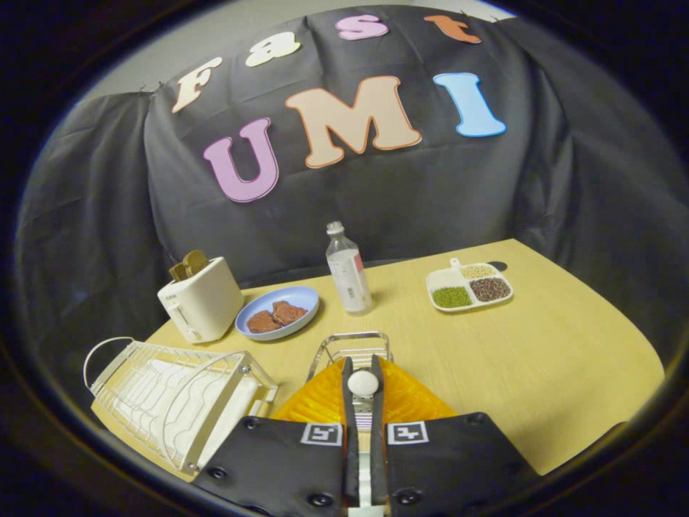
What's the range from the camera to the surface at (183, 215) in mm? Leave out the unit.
821
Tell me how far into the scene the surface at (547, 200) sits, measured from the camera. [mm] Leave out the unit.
544
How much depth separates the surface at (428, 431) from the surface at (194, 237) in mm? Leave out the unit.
793
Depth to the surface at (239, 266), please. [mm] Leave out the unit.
869
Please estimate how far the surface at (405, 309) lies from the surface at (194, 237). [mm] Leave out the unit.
894
